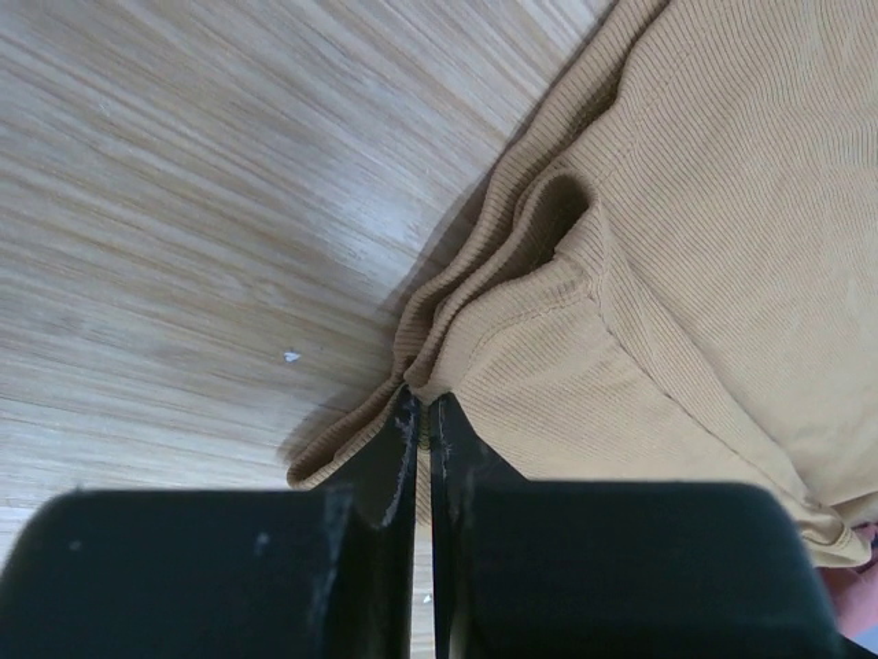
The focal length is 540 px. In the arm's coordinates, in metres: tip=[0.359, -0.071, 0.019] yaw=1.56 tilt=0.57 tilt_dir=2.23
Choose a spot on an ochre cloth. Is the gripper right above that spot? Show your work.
Ochre cloth: at (653, 309)
Where the gripper would land: (418, 386)
Gap right in the image: about 0.085 m
Gap up in the image: about 0.007 m
Image right, in the arm's axes = (cos(yaw), sin(yaw)) = (cos(1.56), sin(1.56)) = (0.011, 1.000)
Image up, in the arm's axes = (-sin(yaw), cos(yaw)) = (-1.000, 0.011)
Move = gap right * image right + gap up * image up = 0.085 * (0.011, 1.000) + 0.007 * (-1.000, 0.011) = (-0.006, 0.085) m
New position = tip + move = (0.359, -0.071) + (-0.006, 0.085) = (0.353, 0.014) m
Distance to move = sqrt((-0.006)^2 + 0.085^2) = 0.085 m
Lined up (within 0.02 m)? 0.085 >= 0.02, so no
